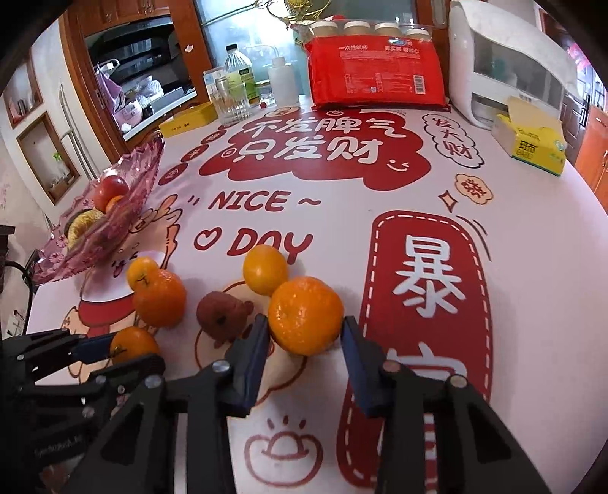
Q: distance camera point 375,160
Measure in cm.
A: Point 375,160 sits about 24.9 cm away.
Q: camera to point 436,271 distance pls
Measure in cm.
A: Roughly 15.1 cm.
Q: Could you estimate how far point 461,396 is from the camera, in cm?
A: That's 5.6 cm.
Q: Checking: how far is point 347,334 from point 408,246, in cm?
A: Just about 9.9 cm.
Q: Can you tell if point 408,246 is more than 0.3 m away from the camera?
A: No
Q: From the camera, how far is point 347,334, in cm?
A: 10.6 cm from the camera.
